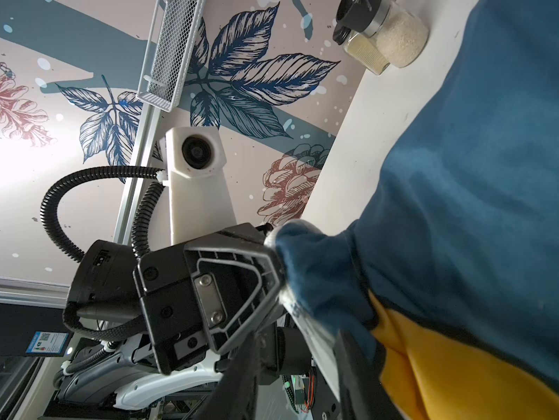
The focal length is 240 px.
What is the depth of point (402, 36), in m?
0.341
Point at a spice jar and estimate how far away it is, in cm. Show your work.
Pixel: (354, 41)
Endpoints: (334, 28), (386, 67)
Size in pixels = √((386 - 334)² + (67 - 28)²) = 65 px
Real size ≈ 10.9 cm
Depth = focal length · real size / size in pixels = 240 · 10.9 / 65 = 40.2 cm
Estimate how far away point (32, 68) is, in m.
0.416
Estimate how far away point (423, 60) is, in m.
0.352
